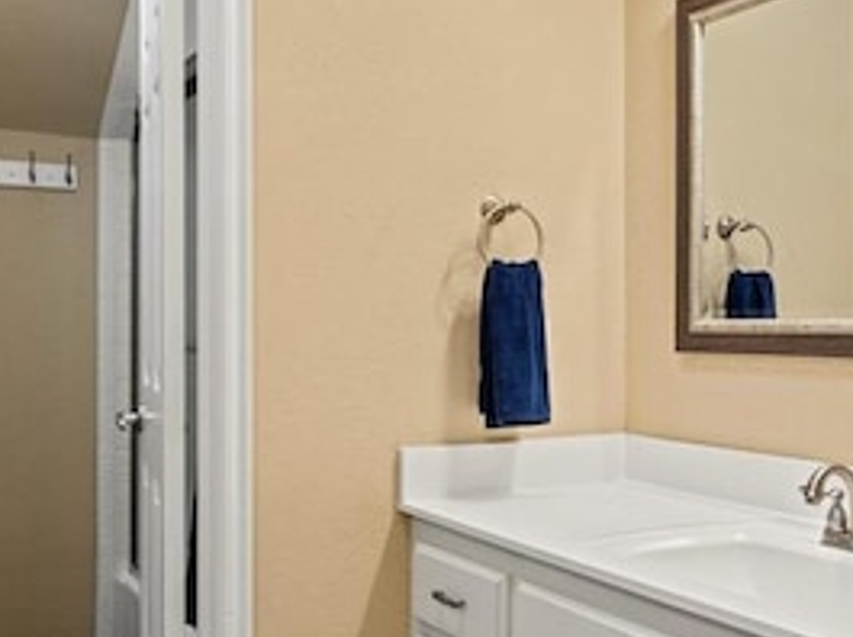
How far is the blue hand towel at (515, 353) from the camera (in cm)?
208.6
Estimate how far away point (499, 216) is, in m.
2.178
